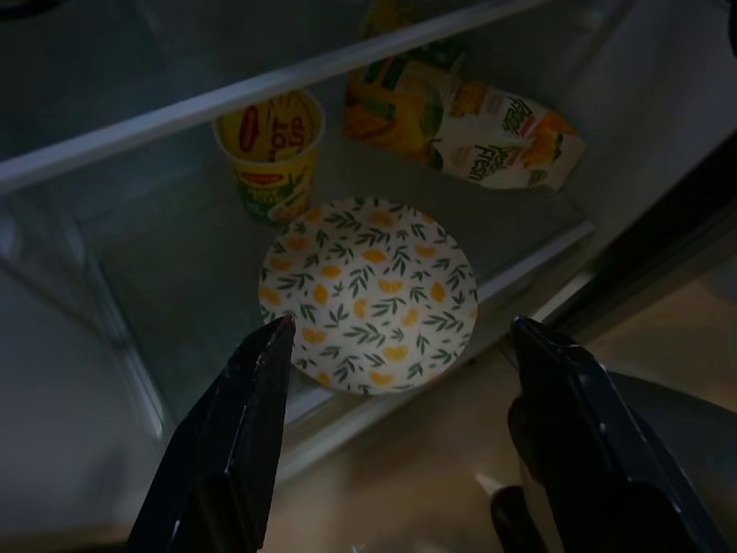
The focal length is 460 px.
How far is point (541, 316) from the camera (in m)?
0.464
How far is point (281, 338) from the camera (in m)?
0.094
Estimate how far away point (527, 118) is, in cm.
31.3
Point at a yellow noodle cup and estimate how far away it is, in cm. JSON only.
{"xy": [270, 138], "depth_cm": 27.5}
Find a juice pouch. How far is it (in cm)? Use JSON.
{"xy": [481, 135], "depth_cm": 30.5}
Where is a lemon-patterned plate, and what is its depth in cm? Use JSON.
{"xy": [374, 281], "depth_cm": 30.2}
